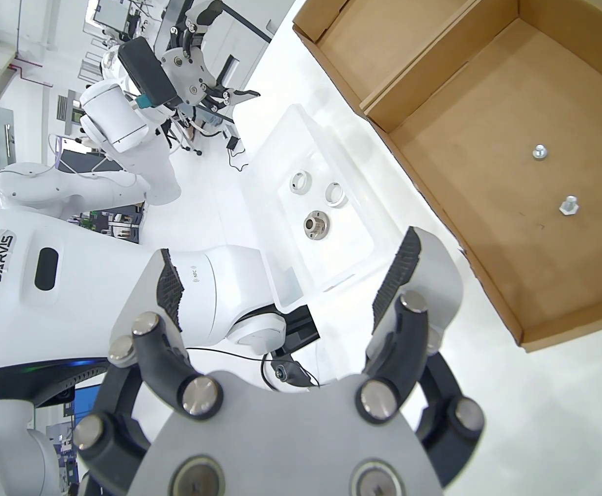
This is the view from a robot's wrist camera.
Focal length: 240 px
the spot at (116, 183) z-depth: 20.9 in
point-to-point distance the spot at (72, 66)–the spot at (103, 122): 242.4 in
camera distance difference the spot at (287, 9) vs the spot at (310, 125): 15.5 in
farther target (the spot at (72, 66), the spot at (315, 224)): the spot at (72, 66)
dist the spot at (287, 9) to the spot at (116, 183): 33.0 in
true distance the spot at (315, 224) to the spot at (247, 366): 61.3 in
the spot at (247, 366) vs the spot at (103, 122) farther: the spot at (247, 366)
